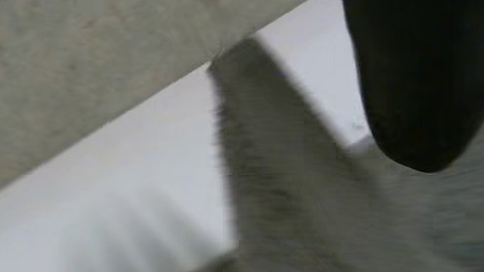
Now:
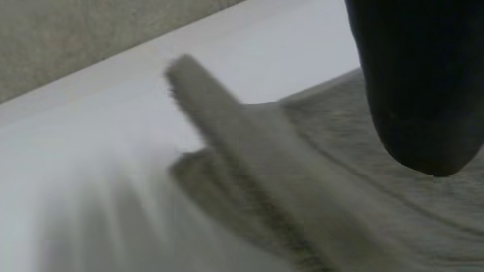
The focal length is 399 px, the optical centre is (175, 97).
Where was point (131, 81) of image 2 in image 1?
[130, 158]
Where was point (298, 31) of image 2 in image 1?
[300, 80]
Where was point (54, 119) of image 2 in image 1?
[52, 216]
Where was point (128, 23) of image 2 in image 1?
[114, 90]
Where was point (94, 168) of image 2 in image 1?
out of view
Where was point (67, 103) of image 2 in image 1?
[63, 193]
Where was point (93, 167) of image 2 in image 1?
out of view
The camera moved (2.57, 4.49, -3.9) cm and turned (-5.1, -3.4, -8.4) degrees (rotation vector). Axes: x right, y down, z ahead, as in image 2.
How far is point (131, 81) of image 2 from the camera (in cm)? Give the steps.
Match in image 1: (130, 158)
Lens distortion: small
Corrected for the turn = (130, 158) rotated by (5.1, 3.4, 8.4) degrees = (148, 117)
Shift in y = 117 - 81 = 36 px
Pixels from centre = 117 - 97 = 20 px
Depth = (focal length * move down - pixels from centre * move ahead) / shift = (399 * 4.49 - 20 * (-3.9)) / 36 = (1791.51 - (-78)) / 36 = 1869.51 / 36 = 51.9 cm
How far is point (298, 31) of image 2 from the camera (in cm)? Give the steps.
Match in image 1: (300, 80)
Lens distortion: small
Corrected for the turn = (300, 80) rotated by (5.1, 3.4, 8.4) degrees = (331, 64)
Shift in x = 331 - 298 = 33 px
Pixels from centre = 331 - 175 = 156 px
Depth = (focal length * move right - pixels from centre * move ahead) / shift = (399 * 2.57 - 156 * (-3.9)) / 33 = (1025.43 - (-608.4)) / 33 = 1633.83 / 33 = 49.5 cm
